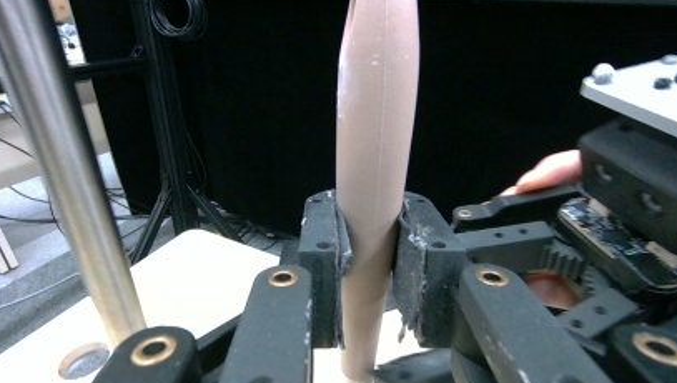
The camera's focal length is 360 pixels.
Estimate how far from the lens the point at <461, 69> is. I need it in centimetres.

75.7

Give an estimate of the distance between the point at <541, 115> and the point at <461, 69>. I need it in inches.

7.2

